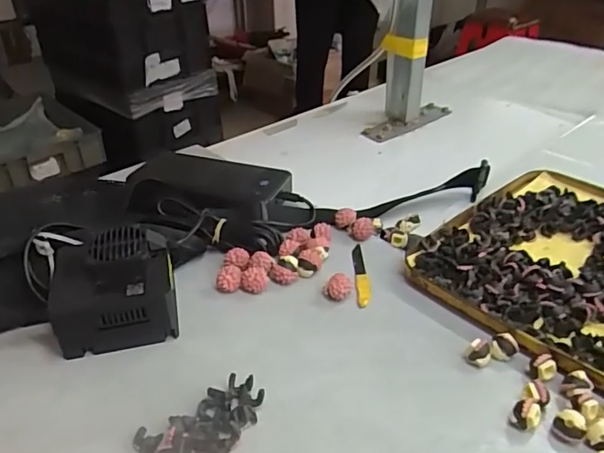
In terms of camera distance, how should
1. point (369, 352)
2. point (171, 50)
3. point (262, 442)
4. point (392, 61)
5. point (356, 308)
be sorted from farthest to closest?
point (171, 50)
point (392, 61)
point (356, 308)
point (369, 352)
point (262, 442)

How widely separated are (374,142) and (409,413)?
1.404ft

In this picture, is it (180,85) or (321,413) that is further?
(180,85)

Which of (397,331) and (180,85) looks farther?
(180,85)

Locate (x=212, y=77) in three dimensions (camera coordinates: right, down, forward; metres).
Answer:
(-0.337, -0.560, 1.948)

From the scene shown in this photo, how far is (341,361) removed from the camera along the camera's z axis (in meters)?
0.346

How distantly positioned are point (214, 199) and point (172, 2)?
60.18 inches

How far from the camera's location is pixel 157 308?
34.2 centimetres

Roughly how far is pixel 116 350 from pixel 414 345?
20.6 cm

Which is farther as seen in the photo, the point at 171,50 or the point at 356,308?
the point at 171,50

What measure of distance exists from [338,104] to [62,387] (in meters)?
0.585

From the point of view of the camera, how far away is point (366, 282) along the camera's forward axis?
1.347 feet

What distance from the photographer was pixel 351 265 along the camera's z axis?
0.437 meters

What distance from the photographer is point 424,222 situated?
50.5cm

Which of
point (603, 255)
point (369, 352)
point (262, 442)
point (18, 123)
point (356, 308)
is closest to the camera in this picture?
point (262, 442)

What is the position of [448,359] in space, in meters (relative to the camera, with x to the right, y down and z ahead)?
(0.099, 0.090, 0.349)

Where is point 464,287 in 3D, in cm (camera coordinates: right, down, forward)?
(12.4, 4.7, 39.4)

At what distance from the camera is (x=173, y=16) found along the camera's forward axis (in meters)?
1.783

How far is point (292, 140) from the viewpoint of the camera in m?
0.705

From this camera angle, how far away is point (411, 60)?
0.659m

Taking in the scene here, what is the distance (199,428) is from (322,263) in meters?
0.178

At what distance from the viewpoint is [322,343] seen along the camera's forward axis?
0.363 meters

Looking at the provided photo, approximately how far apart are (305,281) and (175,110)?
1.634m
